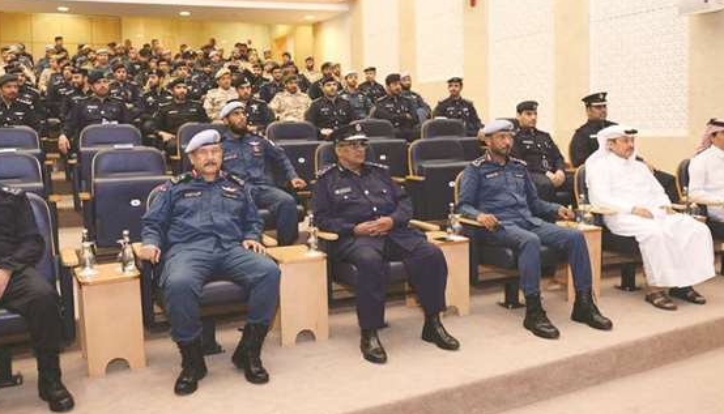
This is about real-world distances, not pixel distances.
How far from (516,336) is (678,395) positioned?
2.54ft

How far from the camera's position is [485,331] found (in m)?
3.67

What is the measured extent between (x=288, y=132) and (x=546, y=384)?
3516mm

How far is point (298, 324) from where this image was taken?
3.50m

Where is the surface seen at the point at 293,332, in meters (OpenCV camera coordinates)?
(-0.35, 0.63, 3.49)

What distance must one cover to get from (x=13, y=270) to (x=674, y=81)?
6182mm

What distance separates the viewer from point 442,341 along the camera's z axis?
3.41 metres

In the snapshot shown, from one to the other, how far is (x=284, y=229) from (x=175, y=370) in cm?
149

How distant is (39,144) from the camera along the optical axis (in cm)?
550

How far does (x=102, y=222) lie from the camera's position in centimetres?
425

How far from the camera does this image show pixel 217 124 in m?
5.45

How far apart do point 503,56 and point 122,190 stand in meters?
6.35

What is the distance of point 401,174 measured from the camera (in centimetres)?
588

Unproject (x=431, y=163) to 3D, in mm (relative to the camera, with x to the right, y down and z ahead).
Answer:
(551, -340, 5496)

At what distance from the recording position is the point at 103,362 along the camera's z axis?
3074mm

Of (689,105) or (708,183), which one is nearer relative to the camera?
(708,183)

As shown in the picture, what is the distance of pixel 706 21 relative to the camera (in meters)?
6.46

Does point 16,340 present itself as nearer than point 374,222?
Yes

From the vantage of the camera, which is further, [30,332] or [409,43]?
[409,43]

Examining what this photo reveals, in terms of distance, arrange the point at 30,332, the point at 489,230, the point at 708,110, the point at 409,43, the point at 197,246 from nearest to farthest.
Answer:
the point at 30,332
the point at 197,246
the point at 489,230
the point at 708,110
the point at 409,43

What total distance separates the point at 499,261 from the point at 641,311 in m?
0.87

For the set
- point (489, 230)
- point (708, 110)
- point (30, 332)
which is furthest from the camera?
point (708, 110)

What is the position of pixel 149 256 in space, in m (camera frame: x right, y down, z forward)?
(-0.97, 0.23, 3.14)
